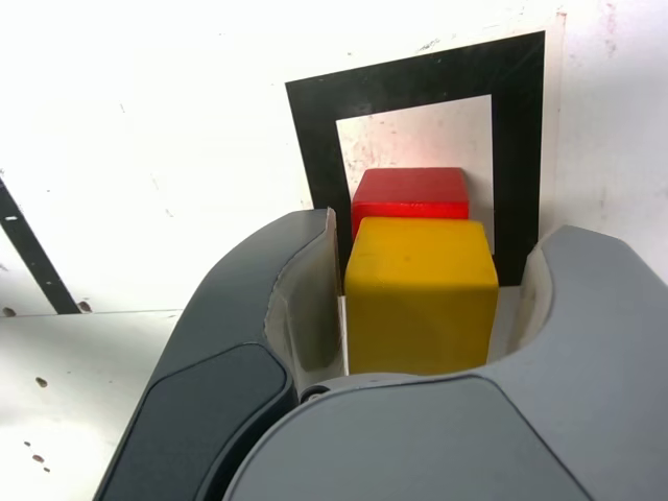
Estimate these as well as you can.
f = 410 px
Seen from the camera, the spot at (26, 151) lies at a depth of 21 centimetres.
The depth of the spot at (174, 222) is 21 centimetres.
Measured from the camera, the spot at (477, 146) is 16 centimetres away.
